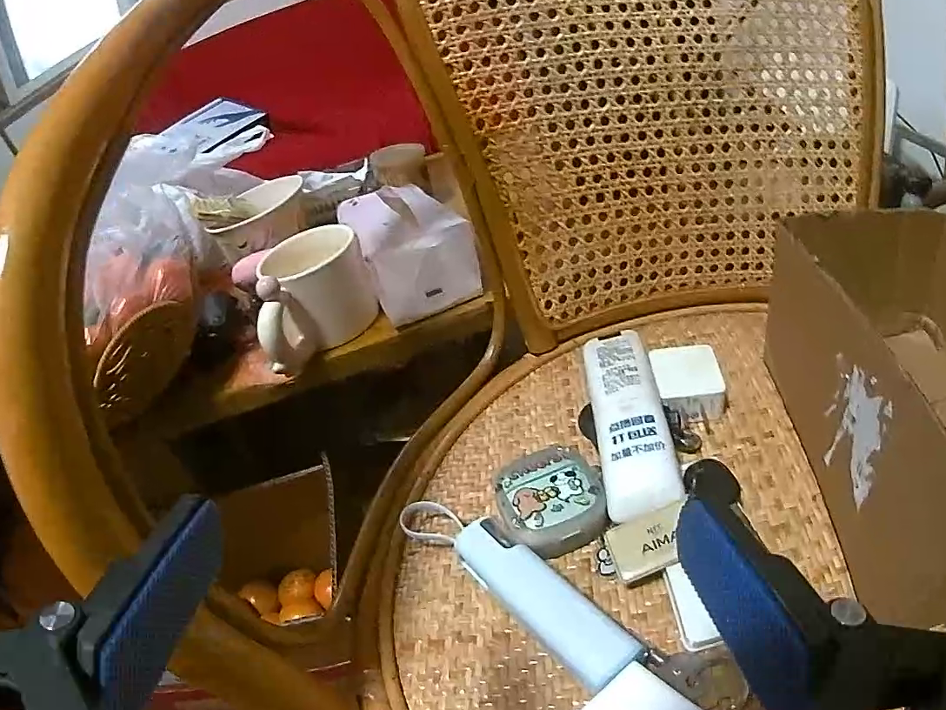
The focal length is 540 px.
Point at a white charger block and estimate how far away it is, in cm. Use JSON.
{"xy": [690, 378], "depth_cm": 32.1}
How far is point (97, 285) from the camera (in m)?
0.405
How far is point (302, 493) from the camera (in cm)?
56.8
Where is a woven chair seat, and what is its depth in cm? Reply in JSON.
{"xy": [502, 653], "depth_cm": 22.9}
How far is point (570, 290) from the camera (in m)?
0.411
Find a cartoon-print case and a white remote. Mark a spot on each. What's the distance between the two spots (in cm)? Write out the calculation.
Cartoon-print case: pixel (546, 498), depth ~ 27.0 cm
White remote: pixel (628, 423), depth ~ 28.4 cm
Gap in the image plane ~ 6.1 cm
Depth gap = 28.4 - 27.0 = 1.4 cm
Distance = sqrt(gap in the image plane**2 + depth gap**2) = sqrt(6.1**2 + 1.4**2) = 6.3 cm
